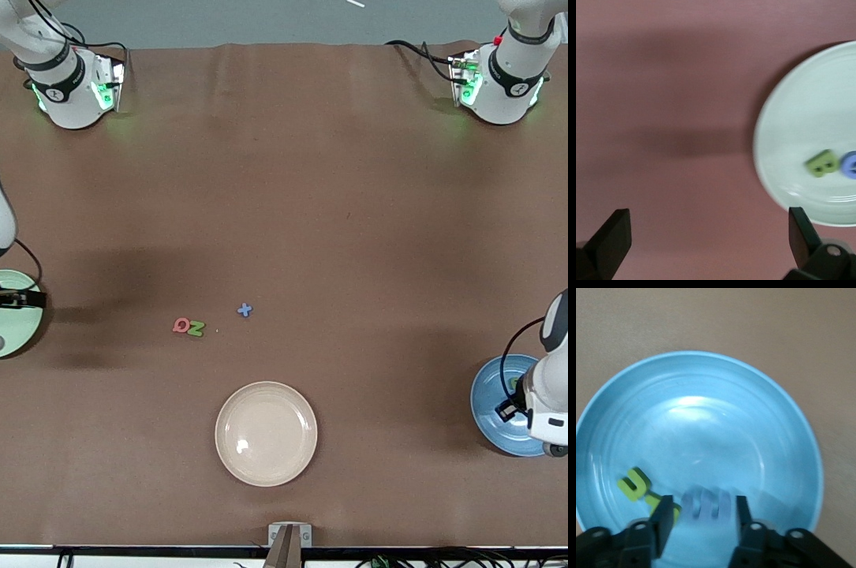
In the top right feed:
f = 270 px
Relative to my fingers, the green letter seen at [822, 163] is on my right.
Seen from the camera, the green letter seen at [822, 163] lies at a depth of 28 centimeters.
